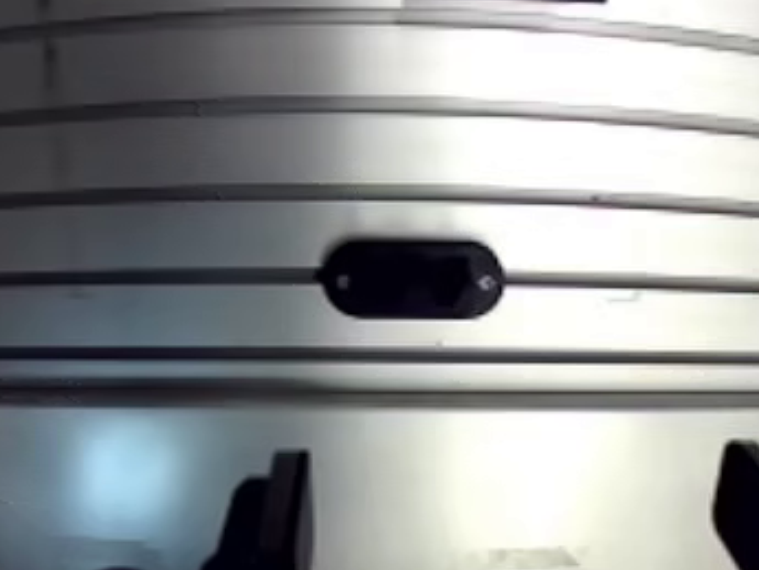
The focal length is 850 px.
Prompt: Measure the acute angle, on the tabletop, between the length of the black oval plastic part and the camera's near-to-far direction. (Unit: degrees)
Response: 87 degrees

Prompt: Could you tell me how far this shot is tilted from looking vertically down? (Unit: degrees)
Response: 18 degrees

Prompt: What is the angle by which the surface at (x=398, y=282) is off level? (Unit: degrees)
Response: 15 degrees

